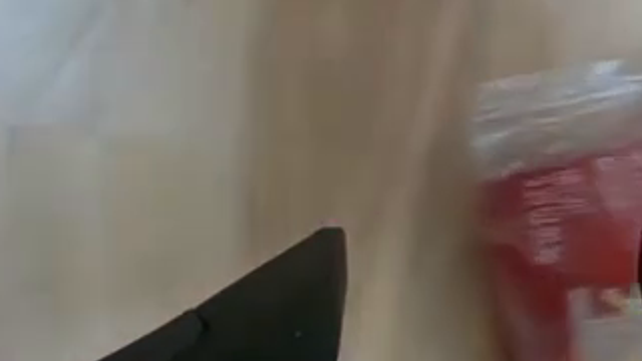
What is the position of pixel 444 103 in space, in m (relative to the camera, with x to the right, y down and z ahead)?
(0.028, -0.017, 0.142)

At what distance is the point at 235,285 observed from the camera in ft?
0.28

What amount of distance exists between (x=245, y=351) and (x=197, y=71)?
0.08m

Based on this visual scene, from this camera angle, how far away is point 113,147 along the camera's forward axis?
132mm

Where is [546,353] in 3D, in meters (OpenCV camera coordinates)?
(0.047, 0.037, 0.133)

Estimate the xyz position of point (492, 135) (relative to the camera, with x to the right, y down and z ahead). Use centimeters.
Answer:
(3.9, -1.0, 14.5)

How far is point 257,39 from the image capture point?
13.4 cm

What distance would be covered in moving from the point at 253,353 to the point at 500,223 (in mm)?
75

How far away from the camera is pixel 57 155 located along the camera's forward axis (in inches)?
5.15

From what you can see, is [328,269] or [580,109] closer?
[328,269]

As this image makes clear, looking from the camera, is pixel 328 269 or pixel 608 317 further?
pixel 608 317

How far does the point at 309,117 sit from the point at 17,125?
0.05 meters

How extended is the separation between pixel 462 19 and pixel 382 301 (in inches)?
2.57

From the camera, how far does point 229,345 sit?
6.9cm

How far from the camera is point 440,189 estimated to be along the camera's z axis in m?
0.14

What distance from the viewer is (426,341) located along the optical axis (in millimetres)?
149

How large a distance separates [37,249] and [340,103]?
0.207 ft

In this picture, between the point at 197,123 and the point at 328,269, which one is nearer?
the point at 328,269

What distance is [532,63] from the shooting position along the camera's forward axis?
14.4 cm

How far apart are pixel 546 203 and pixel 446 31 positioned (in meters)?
0.04

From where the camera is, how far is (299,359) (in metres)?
0.08
